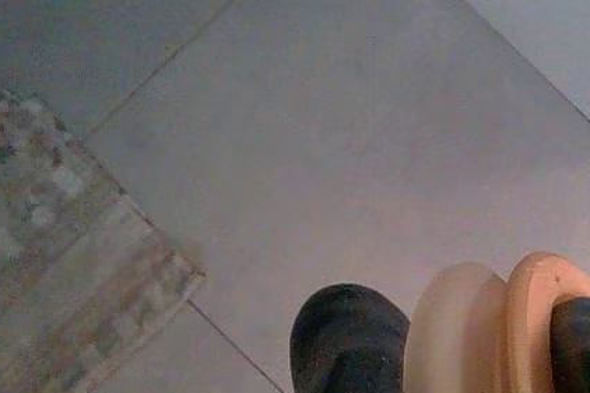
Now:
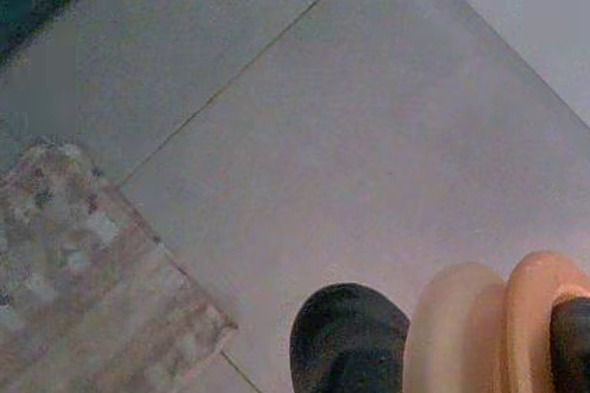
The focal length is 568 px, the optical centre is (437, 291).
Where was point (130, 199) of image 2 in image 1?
[95, 152]
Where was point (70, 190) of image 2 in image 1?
[33, 145]
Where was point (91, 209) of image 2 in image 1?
[55, 163]
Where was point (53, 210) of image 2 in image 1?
[16, 164]
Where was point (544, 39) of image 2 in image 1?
out of view
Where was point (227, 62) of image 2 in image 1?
[190, 17]
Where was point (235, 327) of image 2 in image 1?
[202, 275]
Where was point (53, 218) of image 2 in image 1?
[16, 173]
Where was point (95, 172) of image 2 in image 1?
[59, 127]
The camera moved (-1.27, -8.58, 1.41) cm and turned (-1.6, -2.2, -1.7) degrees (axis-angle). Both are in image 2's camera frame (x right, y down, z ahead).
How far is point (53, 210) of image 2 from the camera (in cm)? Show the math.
In image 1: (16, 164)
Lens distortion: small
With the camera's turn undone = (16, 164) rotated by (1.6, 2.2, 1.7) degrees = (50, 139)
Disparity in y = 139 - 210 = -71 px
Pixels from centre = 139 - 291 = -152 px
Depth = (focal length * move down - pixels from centre * move ahead) / disparity = (568 * (-8.58) - (-152) * 1.41) / (-71) = (-4873.44 - (-214.32)) / (-71) = -4659.12 / (-71) = 65.6 cm
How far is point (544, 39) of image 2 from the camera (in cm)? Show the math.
In image 1: out of view, so can't triangulate
Estimated depth ≈ 57.0 cm
